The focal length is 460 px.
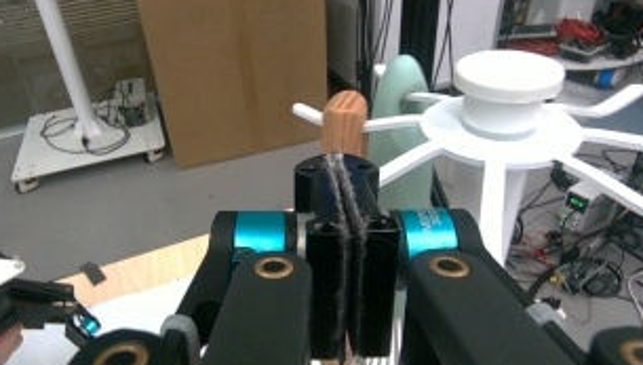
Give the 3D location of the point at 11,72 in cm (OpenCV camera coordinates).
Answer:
(-159.5, -56.5, 222.1)

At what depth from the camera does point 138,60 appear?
2.368 metres

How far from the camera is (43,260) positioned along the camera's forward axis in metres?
1.570

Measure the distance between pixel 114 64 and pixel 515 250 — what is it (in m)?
2.068

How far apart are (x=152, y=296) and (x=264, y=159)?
1479mm

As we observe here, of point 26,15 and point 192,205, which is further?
point 26,15

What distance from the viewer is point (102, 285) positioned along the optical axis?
2.151 ft

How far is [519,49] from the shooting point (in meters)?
2.608

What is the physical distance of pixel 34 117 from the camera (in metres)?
2.331

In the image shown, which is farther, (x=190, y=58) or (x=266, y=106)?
(x=266, y=106)

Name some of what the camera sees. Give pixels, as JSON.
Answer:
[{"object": "pale green utensil", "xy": [403, 83]}, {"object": "wooden handle", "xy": [344, 123]}]

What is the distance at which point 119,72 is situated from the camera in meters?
2.359

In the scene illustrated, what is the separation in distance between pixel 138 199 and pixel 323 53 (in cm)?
101.1

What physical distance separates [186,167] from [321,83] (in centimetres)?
72.1

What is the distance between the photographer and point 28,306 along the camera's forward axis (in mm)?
392

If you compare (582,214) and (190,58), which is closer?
(582,214)

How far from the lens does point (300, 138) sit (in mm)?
2185

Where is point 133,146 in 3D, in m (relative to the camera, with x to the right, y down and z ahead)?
(-0.865, -0.165, 2.048)
